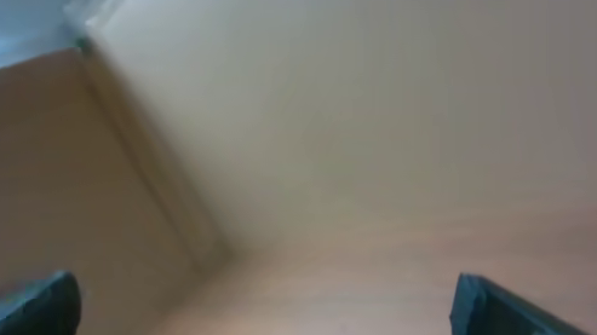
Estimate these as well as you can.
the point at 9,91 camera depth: 88.7 cm.
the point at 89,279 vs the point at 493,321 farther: The point at 89,279.
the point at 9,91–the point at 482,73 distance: 101.3 cm.
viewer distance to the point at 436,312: 54.3 cm.
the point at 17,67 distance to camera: 90.9 cm.
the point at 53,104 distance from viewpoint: 94.8 cm.
